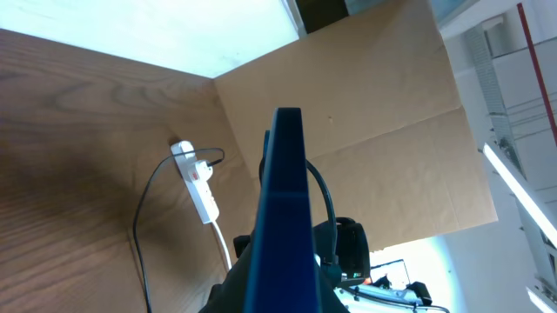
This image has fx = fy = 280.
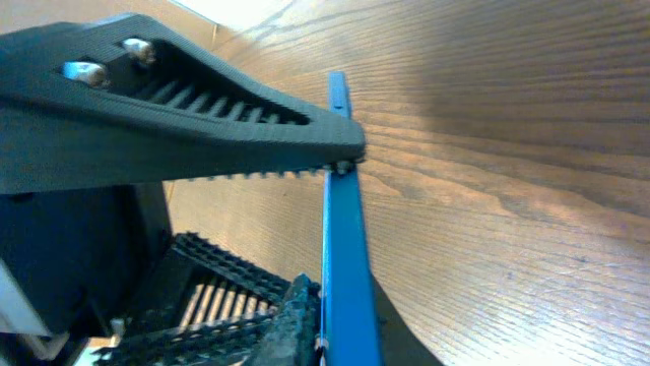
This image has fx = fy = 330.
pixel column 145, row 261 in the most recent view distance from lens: 0.133 meters
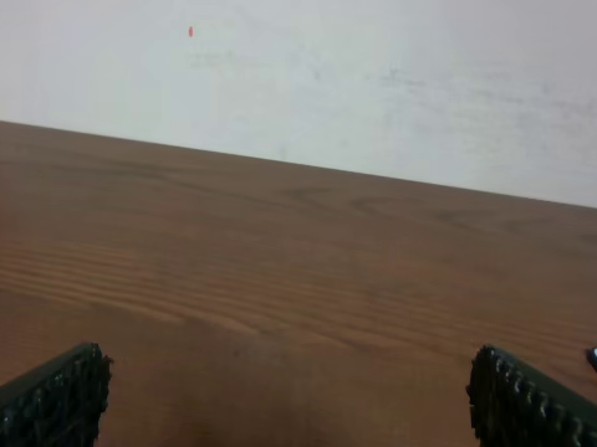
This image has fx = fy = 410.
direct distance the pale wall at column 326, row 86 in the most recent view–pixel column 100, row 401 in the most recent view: 0.526 meters
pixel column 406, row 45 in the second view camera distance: 0.308 meters
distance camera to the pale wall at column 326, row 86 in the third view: 0.557 meters
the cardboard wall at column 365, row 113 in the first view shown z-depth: 0.970 meters
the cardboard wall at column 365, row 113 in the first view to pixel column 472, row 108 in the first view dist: 3.015 meters
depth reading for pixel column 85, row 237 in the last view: 0.395 meters
